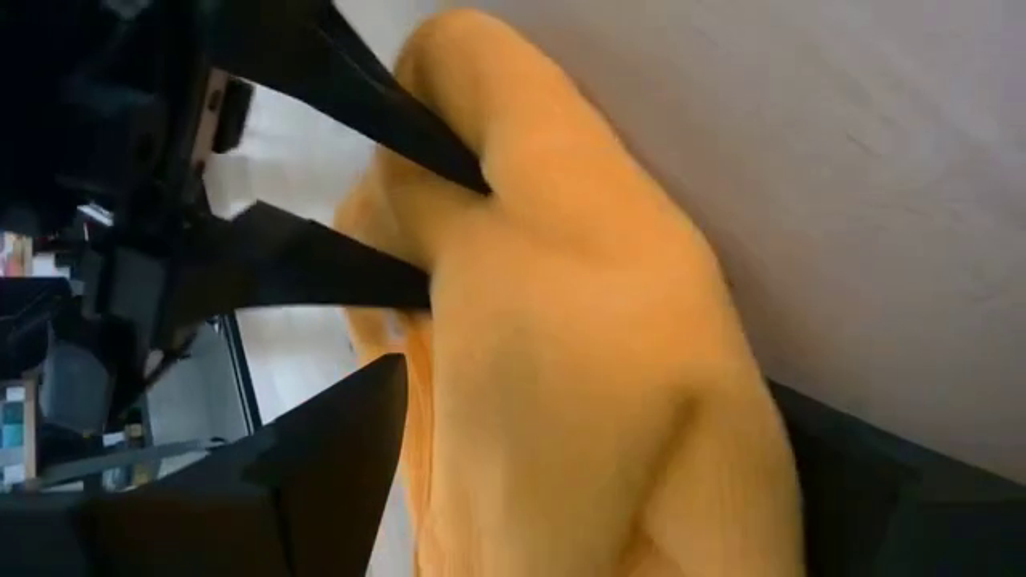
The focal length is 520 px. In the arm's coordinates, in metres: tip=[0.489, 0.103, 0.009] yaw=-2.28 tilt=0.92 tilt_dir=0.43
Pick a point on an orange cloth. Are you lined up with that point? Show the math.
Orange cloth: pixel (593, 353)
Spot straight below the gripper: (565, 377)
Offset right in the picture ≈ 0.018 m
Offset up in the picture ≈ 0.007 m
Picture right, in the arm's axes = (cos(yaw), sin(yaw)) = (cos(-2.28), sin(-2.28)) = (-0.651, -0.759)
Picture up, in the arm's axes = (-sin(yaw), cos(yaw)) = (0.759, -0.651)
Move = offset right × picture right + offset up × picture up = 0.018 × (-0.651, -0.759) + 0.007 × (0.759, -0.651) = (-0.006, -0.018) m
Target = tip + move = (0.489, 0.103) + (-0.006, -0.018) = (0.483, 0.085) m
Distance to move = √((-0.006)² + (-0.018)²) = 0.019 m
Lined up (within 0.02 m)? 0.019 < 0.02, so yes
